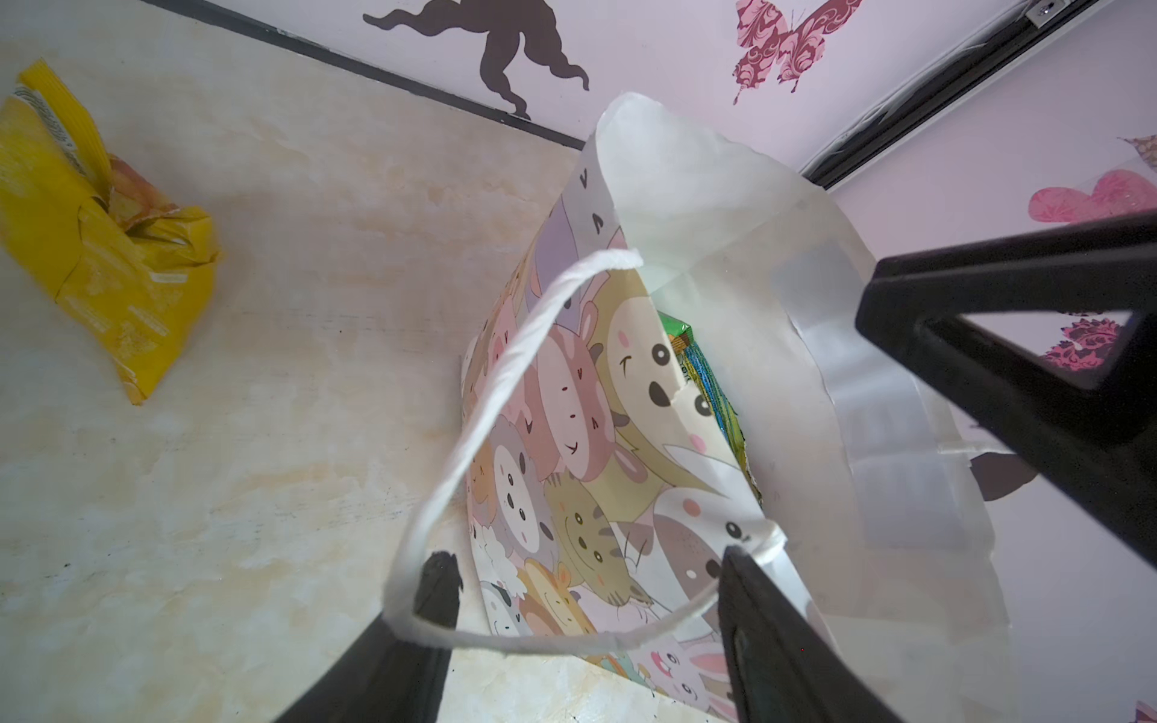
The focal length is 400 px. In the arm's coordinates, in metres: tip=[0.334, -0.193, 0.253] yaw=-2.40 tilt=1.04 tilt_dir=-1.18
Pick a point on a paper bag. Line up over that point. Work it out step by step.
Paper bag: at (564, 473)
Where the gripper would land: (404, 572)
Offset right in the picture ≈ 0.021 m
Offset up in the picture ≈ 0.031 m
Picture right, in the arm's axes = (cos(yaw), sin(yaw)) = (cos(-2.40), sin(-2.40)) = (-0.737, -0.675)
Picture up, in the arm's axes = (-sin(yaw), cos(yaw)) = (0.675, -0.737)
Move = offset right · picture right + offset up · picture up = 0.021 · (-0.737, -0.675) + 0.031 · (0.675, -0.737) = (0.005, -0.037) m
New position = tip + move = (0.334, -0.193) + (0.005, -0.037) = (0.339, -0.230) m
Length of the move = √(0.005² + (-0.037)²) = 0.037 m
Already lined up (within 0.02 m)? 0.037 ≥ 0.02, so no
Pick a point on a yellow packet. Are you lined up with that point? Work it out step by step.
Yellow packet: at (118, 252)
Where the gripper would land: (404, 572)
Offset right in the picture ≈ -0.170 m
Offset up in the picture ≈ 0.133 m
Picture right, in the arm's axes = (cos(yaw), sin(yaw)) = (cos(-2.40), sin(-2.40)) = (-0.737, -0.675)
Picture up, in the arm's axes = (-sin(yaw), cos(yaw)) = (0.675, -0.737)
Move = offset right · picture right + offset up · picture up = -0.170 · (-0.737, -0.675) + 0.133 · (0.675, -0.737) = (0.215, 0.017) m
New position = tip + move = (0.334, -0.193) + (0.215, 0.017) = (0.549, -0.176) m
Length of the move = √(0.215² + 0.017²) = 0.216 m
Lined up (within 0.02 m)? 0.216 ≥ 0.02, so no
